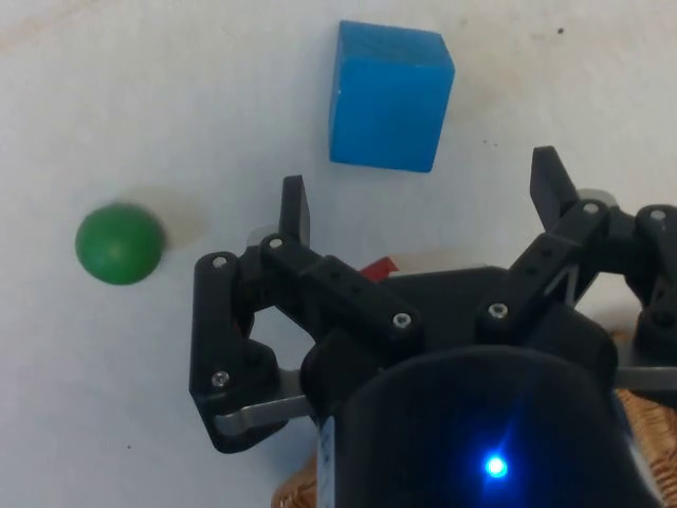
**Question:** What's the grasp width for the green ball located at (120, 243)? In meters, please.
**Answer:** I'd estimate 0.046 m.

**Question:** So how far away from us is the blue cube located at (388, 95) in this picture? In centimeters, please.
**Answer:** 27.1 cm, roughly.

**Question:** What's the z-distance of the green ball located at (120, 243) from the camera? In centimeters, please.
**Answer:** 33.4 cm from the camera.

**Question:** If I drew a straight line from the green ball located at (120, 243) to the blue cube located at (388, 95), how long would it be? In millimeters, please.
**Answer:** I'd say 160 mm.

